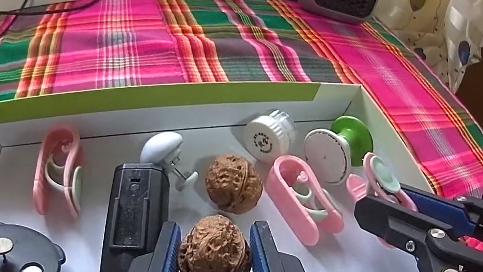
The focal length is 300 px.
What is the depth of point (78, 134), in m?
0.14
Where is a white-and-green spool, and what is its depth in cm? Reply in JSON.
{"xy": [339, 147], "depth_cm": 15.2}
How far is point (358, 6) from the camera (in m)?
0.34
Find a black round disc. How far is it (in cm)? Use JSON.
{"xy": [11, 259], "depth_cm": 9.8}
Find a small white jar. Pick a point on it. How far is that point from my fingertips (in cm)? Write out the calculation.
Where the fingertips would meet: at (213, 232), depth ≈ 13.1 cm
Small white jar: at (271, 135), depth ≈ 15.9 cm
Ahead = object depth − fingertip depth = 15.9 − 13.1 = 2.8 cm
Right of the fingertips ≈ 3.1 cm
Down from the fingertips ≈ -4.5 cm
Straight-line distance = √(ahead² + right² + down²) = √(2.8² + 3.1² + (-4.5)²) = 6.1 cm
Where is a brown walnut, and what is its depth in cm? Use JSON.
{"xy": [213, 256], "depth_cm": 10.0}
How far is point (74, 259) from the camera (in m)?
0.12
